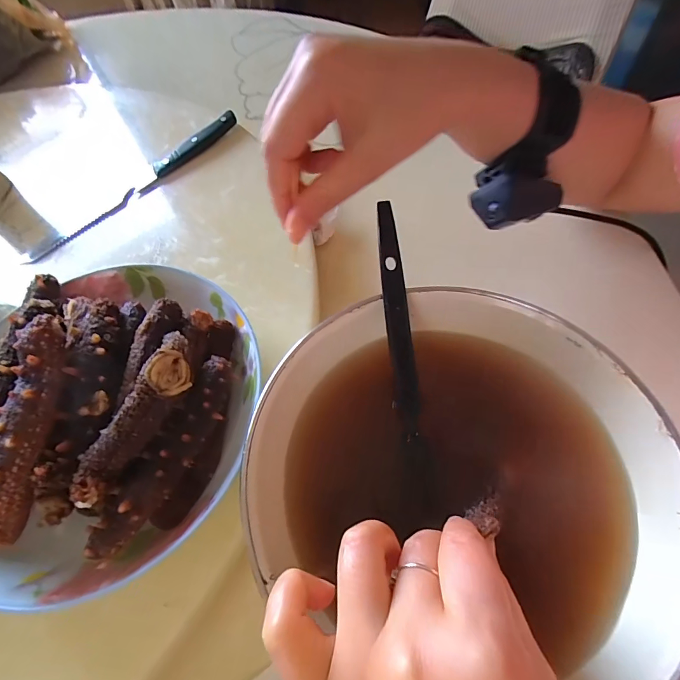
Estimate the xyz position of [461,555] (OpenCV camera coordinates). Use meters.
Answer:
(0.044, 0.077, 0.140)

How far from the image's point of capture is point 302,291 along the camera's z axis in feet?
0.976

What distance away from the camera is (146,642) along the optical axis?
19.9 cm

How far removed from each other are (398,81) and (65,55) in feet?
2.305

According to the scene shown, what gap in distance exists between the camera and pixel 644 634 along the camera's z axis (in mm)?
159

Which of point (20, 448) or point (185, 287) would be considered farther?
point (185, 287)

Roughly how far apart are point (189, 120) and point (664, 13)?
4.467 ft

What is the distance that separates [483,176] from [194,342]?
0.737 ft

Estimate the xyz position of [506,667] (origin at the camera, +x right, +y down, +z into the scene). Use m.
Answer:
(0.047, 0.092, 0.109)

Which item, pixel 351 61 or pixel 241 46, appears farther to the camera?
pixel 241 46

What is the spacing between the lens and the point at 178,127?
1.363 feet

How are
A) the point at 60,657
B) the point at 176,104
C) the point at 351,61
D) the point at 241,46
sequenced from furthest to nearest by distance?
the point at 241,46
the point at 176,104
the point at 60,657
the point at 351,61

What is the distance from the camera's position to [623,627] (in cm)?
16.7

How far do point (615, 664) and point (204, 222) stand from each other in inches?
14.79

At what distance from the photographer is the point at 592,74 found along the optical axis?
0.923 metres

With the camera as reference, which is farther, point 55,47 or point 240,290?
point 55,47

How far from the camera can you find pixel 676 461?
179 millimetres

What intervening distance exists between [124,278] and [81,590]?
0.613 feet

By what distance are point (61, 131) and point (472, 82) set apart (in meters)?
0.591

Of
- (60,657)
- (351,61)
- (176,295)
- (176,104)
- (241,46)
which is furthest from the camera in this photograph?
(241,46)

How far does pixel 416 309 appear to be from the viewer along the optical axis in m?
0.243

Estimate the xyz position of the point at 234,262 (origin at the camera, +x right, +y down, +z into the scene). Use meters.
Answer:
(-0.086, -0.063, 0.317)

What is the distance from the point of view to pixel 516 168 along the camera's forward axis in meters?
0.265
